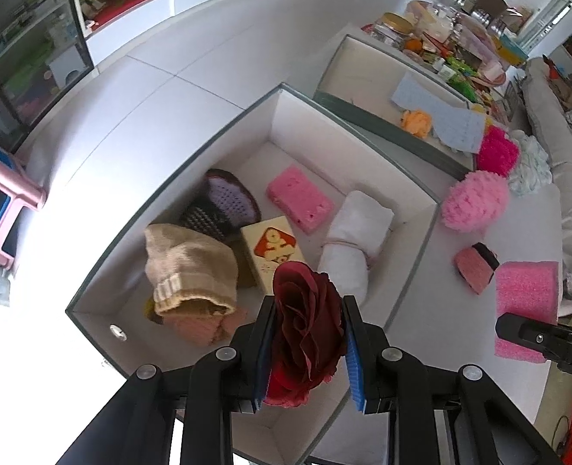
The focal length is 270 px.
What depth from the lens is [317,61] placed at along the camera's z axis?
0.388 meters

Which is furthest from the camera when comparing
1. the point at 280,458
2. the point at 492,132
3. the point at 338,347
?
the point at 492,132

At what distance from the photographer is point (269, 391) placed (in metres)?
0.095

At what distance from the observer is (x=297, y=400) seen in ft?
0.309

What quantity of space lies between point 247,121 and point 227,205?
0.269ft

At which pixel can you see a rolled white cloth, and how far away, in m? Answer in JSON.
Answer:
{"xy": [357, 237], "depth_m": 0.254}

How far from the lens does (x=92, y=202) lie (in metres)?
0.783

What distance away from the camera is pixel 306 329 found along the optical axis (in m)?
0.096

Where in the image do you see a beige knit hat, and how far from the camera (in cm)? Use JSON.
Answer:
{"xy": [191, 272], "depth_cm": 17.5}

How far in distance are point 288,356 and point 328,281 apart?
0.035 m

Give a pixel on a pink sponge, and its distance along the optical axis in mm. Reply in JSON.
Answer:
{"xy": [301, 198], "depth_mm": 289}

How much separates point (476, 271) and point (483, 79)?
105.9 cm

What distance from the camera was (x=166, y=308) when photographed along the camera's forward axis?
0.556 ft

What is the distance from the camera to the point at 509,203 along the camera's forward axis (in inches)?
15.86

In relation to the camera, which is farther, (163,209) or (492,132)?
(492,132)

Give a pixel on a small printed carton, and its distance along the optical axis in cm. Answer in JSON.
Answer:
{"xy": [273, 248], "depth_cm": 25.5}

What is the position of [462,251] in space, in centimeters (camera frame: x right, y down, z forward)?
(25.0, 2.7, 32.0)

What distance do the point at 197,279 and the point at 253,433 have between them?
0.160 m

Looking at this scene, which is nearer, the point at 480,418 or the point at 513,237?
the point at 480,418

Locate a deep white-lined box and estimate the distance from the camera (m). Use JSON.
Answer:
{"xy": [238, 138], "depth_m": 0.248}

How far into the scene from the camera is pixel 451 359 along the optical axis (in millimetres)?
283

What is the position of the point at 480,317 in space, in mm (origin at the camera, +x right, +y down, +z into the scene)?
(291, 129, 311)
